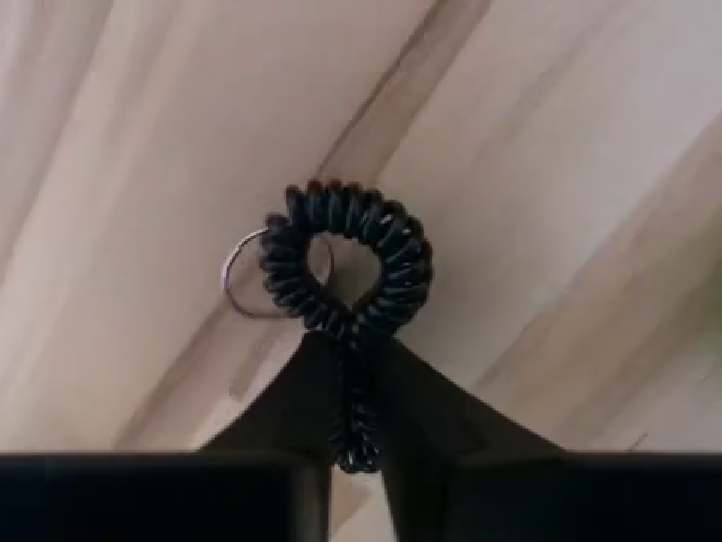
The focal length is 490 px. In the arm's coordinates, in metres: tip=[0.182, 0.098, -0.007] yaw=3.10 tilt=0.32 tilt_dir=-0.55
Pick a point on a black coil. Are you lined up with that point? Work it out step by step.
Black coil: pixel (339, 210)
Where the gripper would land: (354, 357)
Offset right in the picture ≈ 0.001 m
Offset up in the picture ≈ 0.034 m
Picture right, in the arm's axes = (cos(yaw), sin(yaw)) = (cos(3.10), sin(3.10)) = (-0.999, 0.042)
Picture up, in the arm's axes = (-sin(yaw), cos(yaw)) = (-0.042, -0.999)
Move = offset right × picture right + offset up × picture up = 0.001 × (-0.999, 0.042) + 0.034 × (-0.042, -0.999) = (-0.002, -0.034) m
Goal = tip + move = (0.182, 0.098) + (-0.002, -0.034) = (0.180, 0.064) m
Distance to move = √((-0.002)² + (-0.034)²) = 0.034 m
Lined up (within 0.02 m)? 0.034 ≥ 0.02, so no
